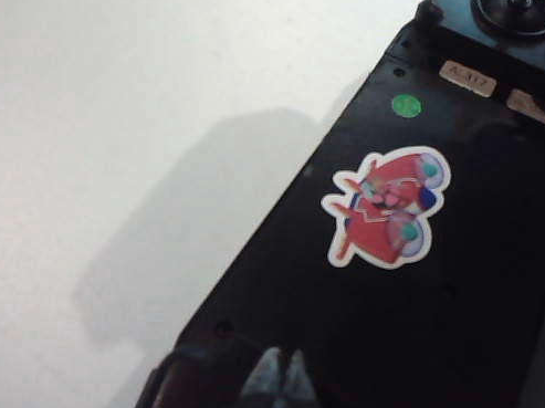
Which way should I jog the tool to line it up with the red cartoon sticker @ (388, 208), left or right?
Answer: The red cartoon sticker @ (388, 208)? right.
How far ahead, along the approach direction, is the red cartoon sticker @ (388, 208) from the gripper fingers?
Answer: Around 59 mm to go.
